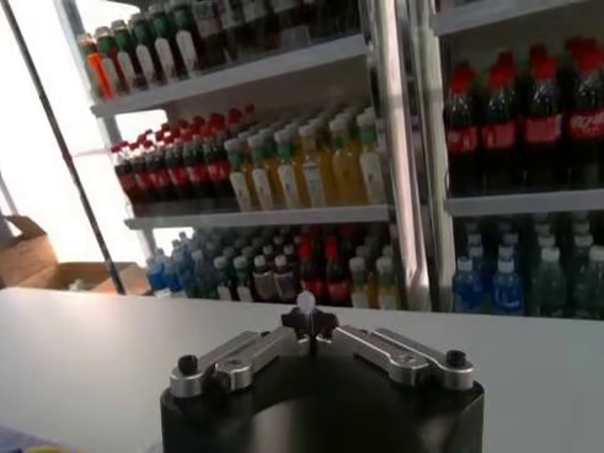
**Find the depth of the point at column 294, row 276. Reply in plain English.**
The point at column 294, row 276 lies at roughly 110.3 centimetres from the camera.

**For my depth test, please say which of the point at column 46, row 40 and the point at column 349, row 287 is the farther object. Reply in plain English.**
Between the point at column 46, row 40 and the point at column 349, row 287, the object deeper in the scene is the point at column 46, row 40.

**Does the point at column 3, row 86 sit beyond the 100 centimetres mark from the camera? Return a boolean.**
true

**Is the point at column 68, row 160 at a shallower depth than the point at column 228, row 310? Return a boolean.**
false

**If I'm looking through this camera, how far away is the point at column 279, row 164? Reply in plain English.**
The camera sees the point at column 279, row 164 at a depth of 101.1 centimetres.

